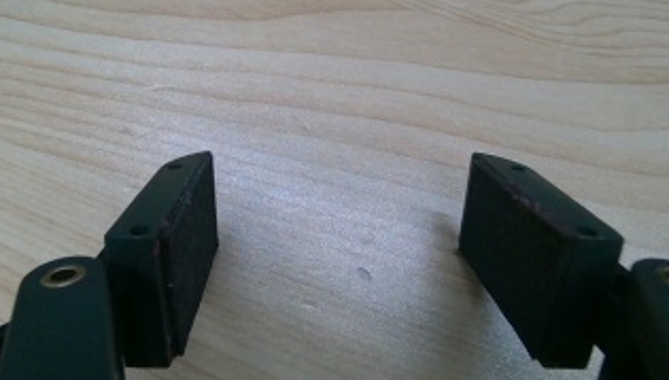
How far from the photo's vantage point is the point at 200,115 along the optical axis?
0.393 ft

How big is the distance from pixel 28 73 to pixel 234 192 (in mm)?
72

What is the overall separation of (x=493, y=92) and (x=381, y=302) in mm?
67

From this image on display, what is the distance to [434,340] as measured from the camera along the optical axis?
9.8 cm

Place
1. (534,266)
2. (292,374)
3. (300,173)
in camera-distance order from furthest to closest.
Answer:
(300,173), (292,374), (534,266)

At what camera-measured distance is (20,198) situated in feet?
0.348

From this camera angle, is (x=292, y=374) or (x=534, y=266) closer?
(x=534, y=266)

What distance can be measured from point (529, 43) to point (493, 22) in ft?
0.041

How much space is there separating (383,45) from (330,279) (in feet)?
0.234

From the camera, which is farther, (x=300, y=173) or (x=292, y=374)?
(x=300, y=173)

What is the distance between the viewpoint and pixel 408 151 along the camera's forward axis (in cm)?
11.9

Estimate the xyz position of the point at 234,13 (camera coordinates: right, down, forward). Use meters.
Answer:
(-0.031, -0.054, 0.138)

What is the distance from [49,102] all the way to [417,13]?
0.109 meters

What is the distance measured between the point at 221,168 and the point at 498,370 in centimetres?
7.5

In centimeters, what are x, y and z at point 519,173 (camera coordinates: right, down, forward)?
(3.3, -0.3, 8.4)

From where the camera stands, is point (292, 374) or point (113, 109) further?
point (113, 109)

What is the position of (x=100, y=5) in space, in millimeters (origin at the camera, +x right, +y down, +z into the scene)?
(-73, -58, 137)

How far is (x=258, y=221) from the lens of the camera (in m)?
0.107

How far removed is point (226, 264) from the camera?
0.102 m

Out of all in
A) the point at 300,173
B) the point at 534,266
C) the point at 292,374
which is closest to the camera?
the point at 534,266

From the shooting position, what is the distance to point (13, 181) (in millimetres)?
108

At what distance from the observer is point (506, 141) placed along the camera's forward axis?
0.122m

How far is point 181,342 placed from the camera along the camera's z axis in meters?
0.070
